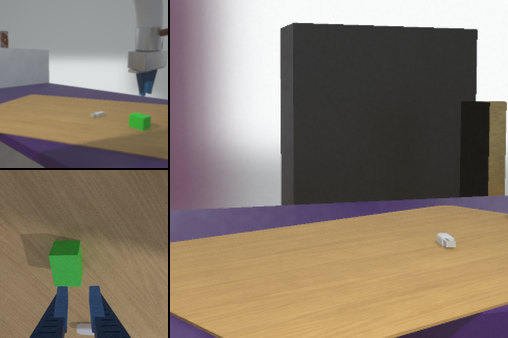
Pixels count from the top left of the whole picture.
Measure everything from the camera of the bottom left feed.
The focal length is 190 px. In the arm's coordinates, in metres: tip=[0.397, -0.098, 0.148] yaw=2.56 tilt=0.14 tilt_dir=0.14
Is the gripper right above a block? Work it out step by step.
Block: at (66, 263)
Going straight down, the gripper lands at: (85, 235)
Offset right in the image ≈ -0.018 m
Offset up in the image ≈ -0.018 m
Image right, in the arm's axes = (cos(yaw), sin(yaw)) = (cos(2.56), sin(2.56)) = (-0.836, 0.549)
Image up, in the arm's axes = (-sin(yaw), cos(yaw)) = (-0.549, -0.836)
Move = offset right × image right + offset up × image up = -0.018 × (-0.836, 0.549) + (-0.018) × (-0.549, -0.836) = (0.025, 0.005) m
Target = tip + move = (0.397, -0.098) + (0.025, 0.005) = (0.422, -0.093) m
Distance to move = √(0.025² + 0.005²) = 0.025 m
Lined up (within 0.02 m)? 0.025 ≥ 0.02, so no
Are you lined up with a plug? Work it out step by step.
Plug: at (84, 329)
Going straight down, the gripper lands at: (85, 235)
Offset right in the image ≈ 0.001 m
Offset up in the image ≈ -0.154 m
Image right, in the arm's axes = (cos(yaw), sin(yaw)) = (cos(2.56), sin(2.56)) = (-0.836, 0.549)
Image up, in the arm's axes = (-sin(yaw), cos(yaw)) = (-0.549, -0.836)
Move = offset right × image right + offset up × image up = 0.001 × (-0.836, 0.549) + (-0.154) × (-0.549, -0.836) = (0.084, 0.129) m
Target = tip + move = (0.397, -0.098) + (0.084, 0.129) = (0.481, 0.031) m
Distance to move = √(0.084² + 0.129²) = 0.154 m
Lined up (within 0.02 m)? 0.154 ≥ 0.02, so no
